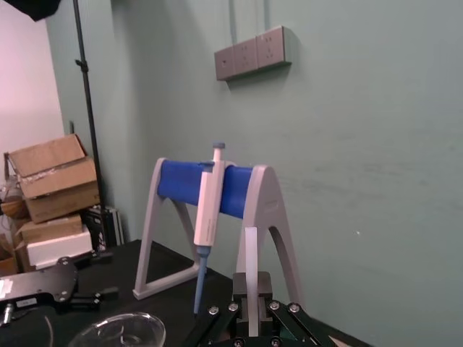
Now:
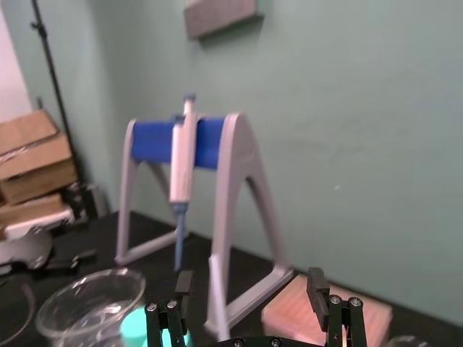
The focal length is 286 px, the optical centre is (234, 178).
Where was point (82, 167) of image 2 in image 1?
[104, 190]
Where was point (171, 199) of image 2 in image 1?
[195, 242]
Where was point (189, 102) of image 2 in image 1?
[218, 150]
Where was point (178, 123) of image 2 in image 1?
[206, 170]
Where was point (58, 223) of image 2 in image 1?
[85, 255]
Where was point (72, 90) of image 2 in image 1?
[103, 118]
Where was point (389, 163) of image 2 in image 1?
[412, 213]
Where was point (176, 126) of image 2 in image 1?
[204, 172]
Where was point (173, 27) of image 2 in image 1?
[203, 68]
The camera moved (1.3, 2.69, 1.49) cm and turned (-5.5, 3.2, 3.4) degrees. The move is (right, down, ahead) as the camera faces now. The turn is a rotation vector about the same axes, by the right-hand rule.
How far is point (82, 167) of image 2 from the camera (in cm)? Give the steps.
Same point in image 1: (104, 190)
Lens distortion: small
Without the rotation = (104, 190) rotated by (5.5, -3.2, -3.4) degrees = (84, 171)
Disparity in y = 171 − 167 = 4 px, too small to triangulate
Estimated depth ≈ 178.4 cm
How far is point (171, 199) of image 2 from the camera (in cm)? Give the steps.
Same point in image 1: (195, 242)
Lens distortion: small
Without the rotation = (195, 242) rotated by (5.5, -3.2, -3.4) degrees = (182, 217)
Disparity in y = 217 − 199 = 18 px
Pixels from centre = 217 − 178 = 39 px
Depth = (focal length × move down − pixels from centre × move ahead) ÷ disparity = (286 × 2.69 − 39 × 1.49) ÷ 18 = (769.34 − 58.11) ÷ 18 = 711.23 ÷ 18 = 39.5 cm
